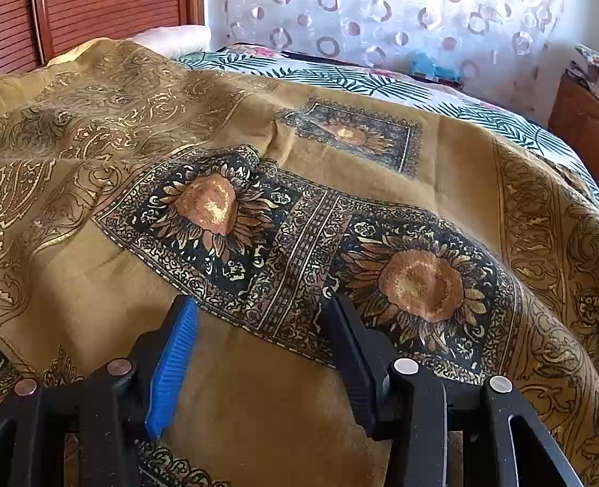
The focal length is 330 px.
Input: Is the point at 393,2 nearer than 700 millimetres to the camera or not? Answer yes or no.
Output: no
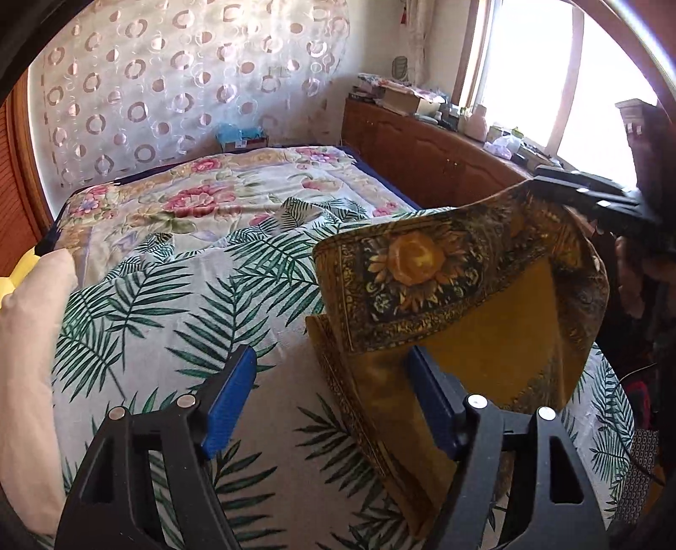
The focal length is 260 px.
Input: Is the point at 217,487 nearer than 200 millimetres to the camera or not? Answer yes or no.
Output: yes
